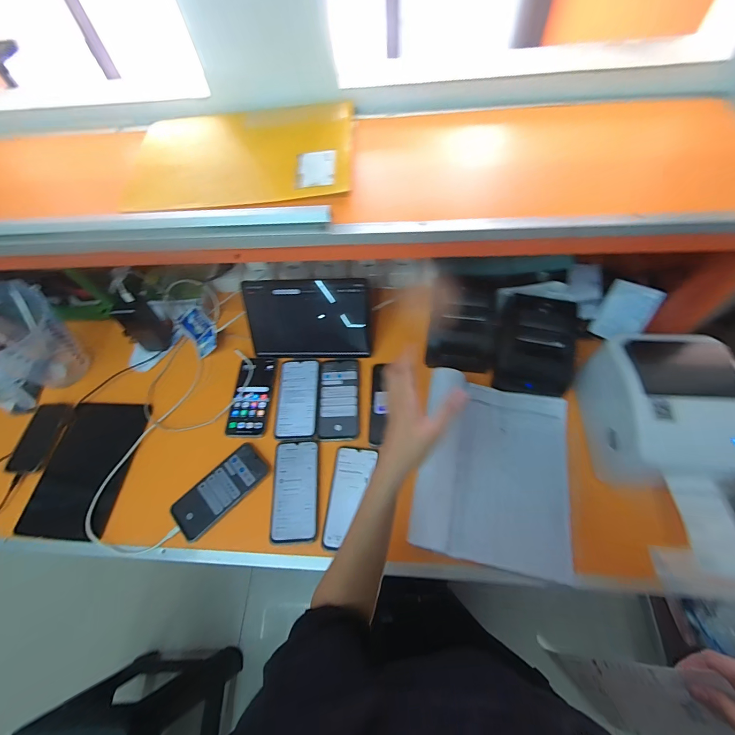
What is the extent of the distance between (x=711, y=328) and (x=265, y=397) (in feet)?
3.56

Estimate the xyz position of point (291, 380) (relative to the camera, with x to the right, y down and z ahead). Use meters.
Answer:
(-0.155, 0.026, 0.712)

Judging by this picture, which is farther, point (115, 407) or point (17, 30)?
point (17, 30)

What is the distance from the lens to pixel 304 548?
0.57 meters

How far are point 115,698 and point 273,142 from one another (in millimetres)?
1551

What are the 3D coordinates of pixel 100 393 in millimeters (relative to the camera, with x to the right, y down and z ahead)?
(-560, 54, 737)

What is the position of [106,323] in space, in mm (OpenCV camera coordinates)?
(-617, -103, 829)

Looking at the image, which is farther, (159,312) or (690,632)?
(690,632)

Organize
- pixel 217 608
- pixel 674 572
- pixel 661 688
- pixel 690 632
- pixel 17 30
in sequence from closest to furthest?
pixel 661 688 < pixel 674 572 < pixel 17 30 < pixel 690 632 < pixel 217 608

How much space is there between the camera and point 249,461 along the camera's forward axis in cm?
63.6

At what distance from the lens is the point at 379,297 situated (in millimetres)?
794

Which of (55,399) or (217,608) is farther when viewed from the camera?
(217,608)

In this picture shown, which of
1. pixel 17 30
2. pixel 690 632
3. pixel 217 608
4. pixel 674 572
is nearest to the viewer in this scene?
pixel 674 572

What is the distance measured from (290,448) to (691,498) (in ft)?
1.97

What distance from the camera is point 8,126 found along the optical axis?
0.75m

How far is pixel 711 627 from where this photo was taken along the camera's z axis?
89.5 cm

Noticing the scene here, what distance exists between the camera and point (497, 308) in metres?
0.67

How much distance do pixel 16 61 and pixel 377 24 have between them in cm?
154.8

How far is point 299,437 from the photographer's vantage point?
655mm

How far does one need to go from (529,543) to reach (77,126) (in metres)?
1.23

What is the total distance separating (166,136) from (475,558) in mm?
831

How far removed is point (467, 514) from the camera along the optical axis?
54.9 cm

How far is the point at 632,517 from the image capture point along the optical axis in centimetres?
59.7
